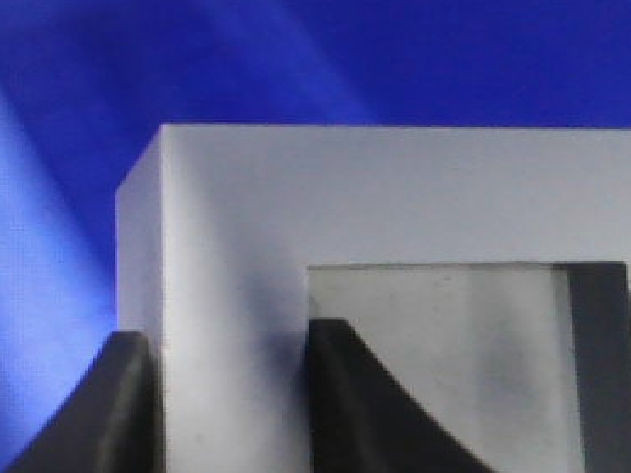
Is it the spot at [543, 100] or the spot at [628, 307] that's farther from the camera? the spot at [543, 100]
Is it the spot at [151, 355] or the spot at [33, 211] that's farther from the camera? the spot at [33, 211]
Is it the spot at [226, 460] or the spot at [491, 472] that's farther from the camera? the spot at [226, 460]
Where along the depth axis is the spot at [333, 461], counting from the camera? about 10 cm
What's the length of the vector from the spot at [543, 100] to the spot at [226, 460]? about 31 cm
